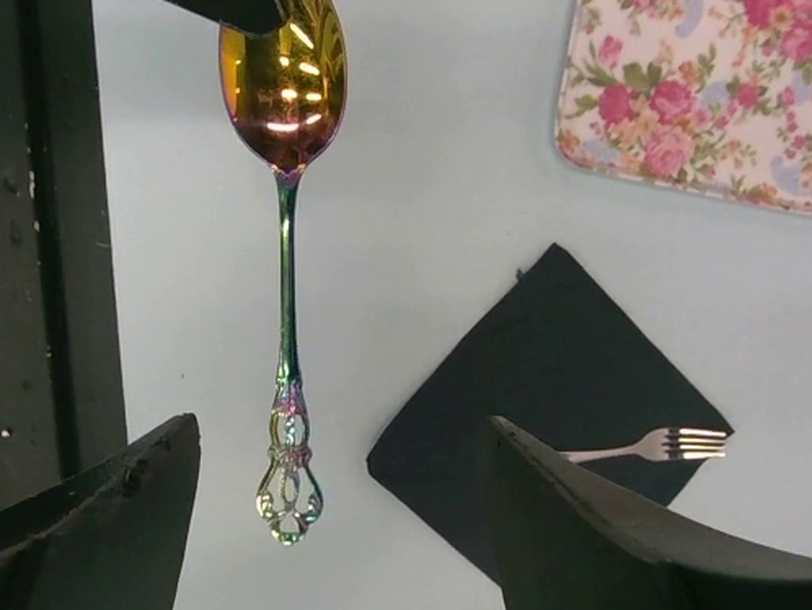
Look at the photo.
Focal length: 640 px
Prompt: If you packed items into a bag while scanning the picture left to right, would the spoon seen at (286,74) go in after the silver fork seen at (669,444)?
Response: no

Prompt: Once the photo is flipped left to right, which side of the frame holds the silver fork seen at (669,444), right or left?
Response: left

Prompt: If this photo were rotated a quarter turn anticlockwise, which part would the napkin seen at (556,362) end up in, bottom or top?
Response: top

